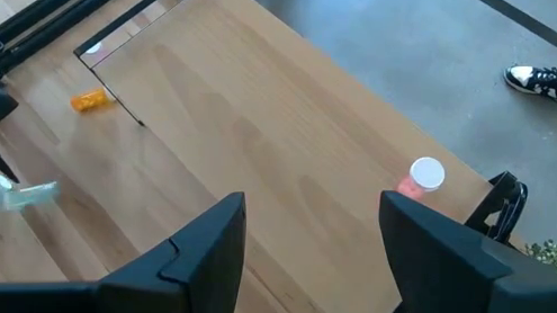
**Question:** Which of the two, the spot at (x=145, y=204) or the pink bottle located at (x=425, y=176), is further from the camera?
**Answer:** the spot at (x=145, y=204)

**Question:** depth from camera for the spot at (x=143, y=62)
**Answer:** 16.0 inches

**Question:** I want to know how far the spot at (x=415, y=289) is from the camera.
**Answer:** 3.4 inches

**Question:** What's the camera's distance to the spot at (x=122, y=42)?
**Answer:** 16.4 inches

